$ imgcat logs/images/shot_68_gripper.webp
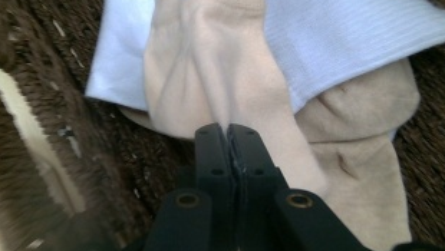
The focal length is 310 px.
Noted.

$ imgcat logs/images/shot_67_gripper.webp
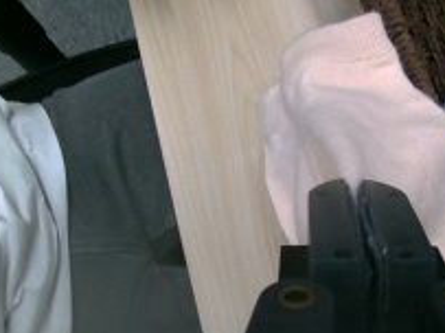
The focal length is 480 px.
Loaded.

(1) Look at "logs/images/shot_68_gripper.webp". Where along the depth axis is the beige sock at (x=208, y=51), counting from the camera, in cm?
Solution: 13 centimetres
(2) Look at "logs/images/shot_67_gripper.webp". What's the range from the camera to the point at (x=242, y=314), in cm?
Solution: 31 centimetres
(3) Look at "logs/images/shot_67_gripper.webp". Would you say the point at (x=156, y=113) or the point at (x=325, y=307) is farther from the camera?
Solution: the point at (x=156, y=113)
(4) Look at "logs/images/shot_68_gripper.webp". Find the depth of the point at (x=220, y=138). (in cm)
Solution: 11 centimetres
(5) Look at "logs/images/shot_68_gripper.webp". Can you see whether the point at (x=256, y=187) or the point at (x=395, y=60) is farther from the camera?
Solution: the point at (x=395, y=60)
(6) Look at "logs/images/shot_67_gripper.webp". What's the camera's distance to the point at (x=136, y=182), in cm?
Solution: 46 centimetres
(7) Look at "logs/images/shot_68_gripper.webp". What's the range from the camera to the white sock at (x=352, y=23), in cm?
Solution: 16 centimetres
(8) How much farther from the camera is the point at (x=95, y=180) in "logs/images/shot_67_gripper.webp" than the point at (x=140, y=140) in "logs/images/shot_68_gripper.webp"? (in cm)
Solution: 26 centimetres
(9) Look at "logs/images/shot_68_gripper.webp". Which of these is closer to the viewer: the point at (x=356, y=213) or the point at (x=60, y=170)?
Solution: the point at (x=60, y=170)
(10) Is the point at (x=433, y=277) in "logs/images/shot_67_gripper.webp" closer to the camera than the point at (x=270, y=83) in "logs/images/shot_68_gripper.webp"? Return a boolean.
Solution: true
